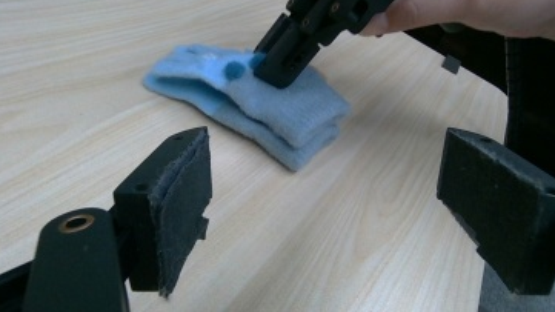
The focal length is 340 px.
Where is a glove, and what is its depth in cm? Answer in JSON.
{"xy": [294, 123], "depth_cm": 19.7}
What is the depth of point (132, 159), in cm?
18.1
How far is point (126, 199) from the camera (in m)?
0.07
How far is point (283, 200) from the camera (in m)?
0.19
